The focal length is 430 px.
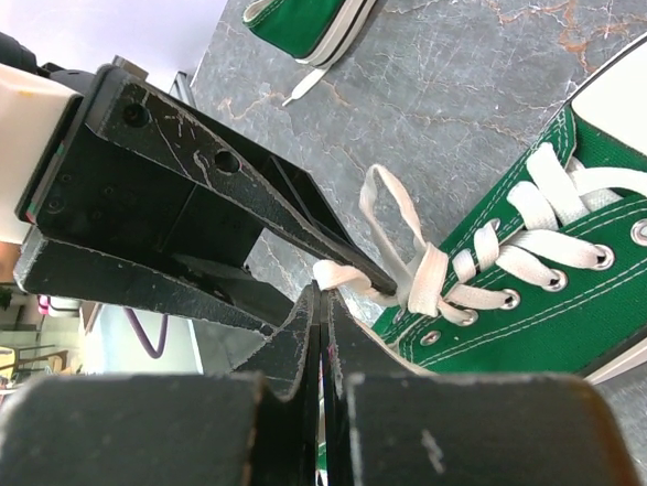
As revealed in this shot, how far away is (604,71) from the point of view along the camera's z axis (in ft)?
0.534

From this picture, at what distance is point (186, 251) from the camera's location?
0.190 metres

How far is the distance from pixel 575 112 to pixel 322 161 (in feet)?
0.710

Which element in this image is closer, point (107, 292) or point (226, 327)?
point (107, 292)

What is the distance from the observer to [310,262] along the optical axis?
34.9cm

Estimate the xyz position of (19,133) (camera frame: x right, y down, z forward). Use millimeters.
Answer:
(-98, -35, 138)

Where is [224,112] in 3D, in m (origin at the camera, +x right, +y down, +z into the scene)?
(-0.121, -0.159, 0.526)

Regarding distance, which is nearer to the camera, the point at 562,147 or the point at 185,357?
the point at 562,147

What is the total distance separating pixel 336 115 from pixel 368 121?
0.041 meters

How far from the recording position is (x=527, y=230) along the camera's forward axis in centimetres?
16.2

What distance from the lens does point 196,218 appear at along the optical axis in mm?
185

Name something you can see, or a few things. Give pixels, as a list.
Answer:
- white lace (336, 272)

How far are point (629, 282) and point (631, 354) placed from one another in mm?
29

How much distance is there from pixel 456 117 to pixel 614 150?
0.118 m

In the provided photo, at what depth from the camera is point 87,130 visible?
14.1 cm

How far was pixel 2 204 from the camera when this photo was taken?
145mm

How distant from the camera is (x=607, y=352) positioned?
157 mm
